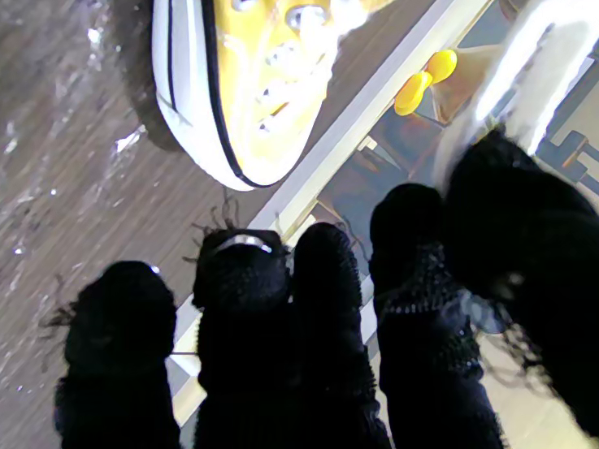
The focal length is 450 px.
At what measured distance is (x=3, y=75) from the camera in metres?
0.110

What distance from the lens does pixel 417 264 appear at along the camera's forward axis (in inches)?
4.11

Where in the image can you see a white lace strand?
(547, 62)

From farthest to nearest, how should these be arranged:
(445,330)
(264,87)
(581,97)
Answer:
(581,97), (264,87), (445,330)

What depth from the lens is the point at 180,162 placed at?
0.778ft

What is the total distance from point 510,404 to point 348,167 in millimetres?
337

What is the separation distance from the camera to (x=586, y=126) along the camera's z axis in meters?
0.481

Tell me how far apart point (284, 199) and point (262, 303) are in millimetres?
408

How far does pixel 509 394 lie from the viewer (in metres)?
0.507

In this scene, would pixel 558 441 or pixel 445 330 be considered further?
pixel 558 441

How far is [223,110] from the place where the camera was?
0.154 meters

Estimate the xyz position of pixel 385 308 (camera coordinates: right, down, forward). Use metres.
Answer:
(0.022, 0.021, 0.112)

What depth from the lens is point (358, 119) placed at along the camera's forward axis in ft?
1.688

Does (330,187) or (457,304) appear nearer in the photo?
(457,304)

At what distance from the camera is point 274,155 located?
0.657 feet

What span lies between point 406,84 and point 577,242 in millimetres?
490

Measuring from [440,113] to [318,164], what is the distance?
0.152 meters

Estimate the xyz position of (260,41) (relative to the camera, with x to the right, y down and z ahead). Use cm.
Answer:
(-1.2, -5.5, 13.6)
